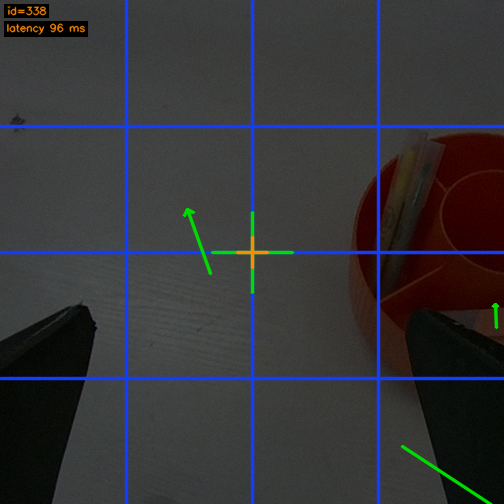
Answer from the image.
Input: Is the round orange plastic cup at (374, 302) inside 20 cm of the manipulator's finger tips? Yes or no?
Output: yes
